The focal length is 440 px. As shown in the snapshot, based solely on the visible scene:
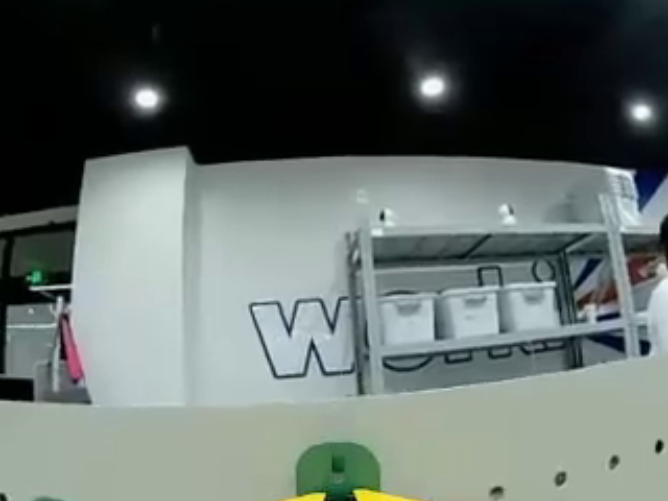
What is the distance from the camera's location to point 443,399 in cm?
13.1

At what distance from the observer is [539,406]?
0.132 m

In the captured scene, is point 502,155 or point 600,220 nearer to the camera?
point 600,220

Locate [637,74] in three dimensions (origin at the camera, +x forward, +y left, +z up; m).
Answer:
(2.374, -2.109, 1.284)

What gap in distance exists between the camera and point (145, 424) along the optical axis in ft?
0.405

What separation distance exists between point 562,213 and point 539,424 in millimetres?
3244

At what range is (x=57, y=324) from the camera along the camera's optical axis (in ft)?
6.794

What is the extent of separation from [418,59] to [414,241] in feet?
3.622

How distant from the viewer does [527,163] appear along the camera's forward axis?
303.8 centimetres

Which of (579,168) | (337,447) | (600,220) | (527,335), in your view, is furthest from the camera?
(579,168)

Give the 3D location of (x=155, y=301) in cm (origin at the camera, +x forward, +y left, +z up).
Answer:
(226.6, 97.7, -26.8)

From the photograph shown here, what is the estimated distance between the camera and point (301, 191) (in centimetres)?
281.0

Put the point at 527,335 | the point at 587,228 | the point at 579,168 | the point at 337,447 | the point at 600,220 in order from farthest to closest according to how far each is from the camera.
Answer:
the point at 579,168 > the point at 600,220 > the point at 587,228 > the point at 527,335 > the point at 337,447

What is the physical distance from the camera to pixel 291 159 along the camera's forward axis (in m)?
2.884

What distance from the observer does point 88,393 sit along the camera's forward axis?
2080 mm

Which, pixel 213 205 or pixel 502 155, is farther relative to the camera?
pixel 502 155

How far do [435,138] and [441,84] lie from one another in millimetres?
501

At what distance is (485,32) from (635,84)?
4.305 feet

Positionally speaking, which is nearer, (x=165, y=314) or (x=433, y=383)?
(x=165, y=314)

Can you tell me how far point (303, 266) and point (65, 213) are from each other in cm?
204.8

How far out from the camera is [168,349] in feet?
7.201

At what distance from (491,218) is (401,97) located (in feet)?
3.284

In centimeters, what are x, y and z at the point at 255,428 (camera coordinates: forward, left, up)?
(12.6, 2.4, -5.4)
